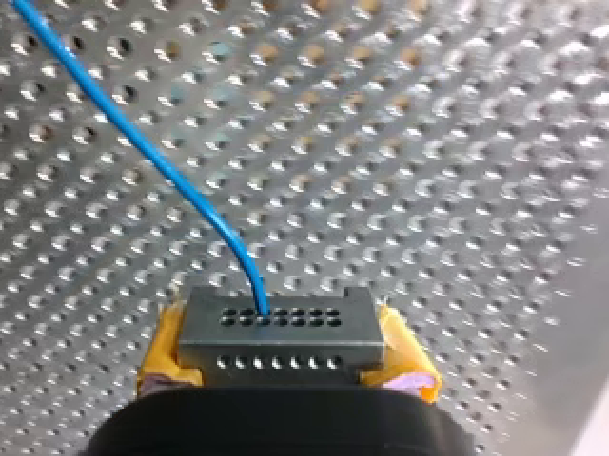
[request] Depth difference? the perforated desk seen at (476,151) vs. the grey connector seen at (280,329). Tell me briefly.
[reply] My estimate is 15.5 cm.
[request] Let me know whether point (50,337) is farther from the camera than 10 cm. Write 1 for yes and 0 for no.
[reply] 1
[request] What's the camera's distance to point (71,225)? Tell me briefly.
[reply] I'd estimate 29.0 cm.
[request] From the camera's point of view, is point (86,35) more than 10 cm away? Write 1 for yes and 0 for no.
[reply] 1
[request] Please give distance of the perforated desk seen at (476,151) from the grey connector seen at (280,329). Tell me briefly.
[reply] approx 18.6 cm
